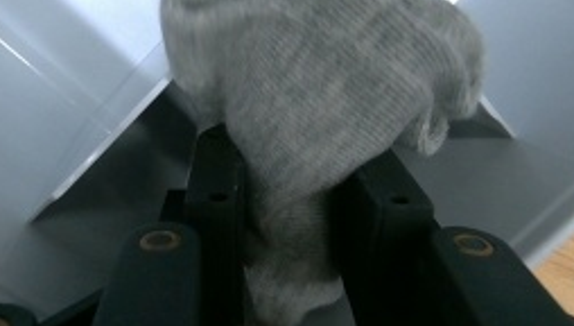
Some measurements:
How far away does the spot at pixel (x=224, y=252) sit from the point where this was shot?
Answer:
About 0.075 m
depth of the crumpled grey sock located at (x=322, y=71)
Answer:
About 0.080 m
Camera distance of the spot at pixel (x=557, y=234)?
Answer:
About 0.089 m
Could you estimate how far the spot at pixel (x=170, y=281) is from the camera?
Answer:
About 0.062 m
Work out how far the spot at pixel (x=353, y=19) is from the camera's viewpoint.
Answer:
About 0.078 m
